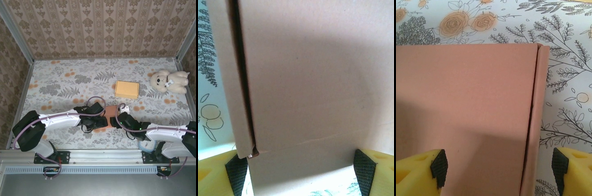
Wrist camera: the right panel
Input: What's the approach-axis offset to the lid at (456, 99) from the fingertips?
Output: 3.5 cm
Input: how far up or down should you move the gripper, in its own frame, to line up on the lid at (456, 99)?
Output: Up by 1.6 cm
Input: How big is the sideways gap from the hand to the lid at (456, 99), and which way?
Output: Left by 2.9 cm
